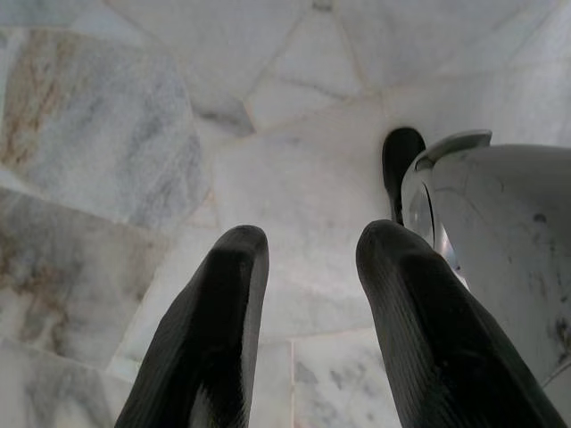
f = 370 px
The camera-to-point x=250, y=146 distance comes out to twenty-six inches.
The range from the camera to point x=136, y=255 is twenty-eight inches.
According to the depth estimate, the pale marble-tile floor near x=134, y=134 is twenty-seven inches from the camera.
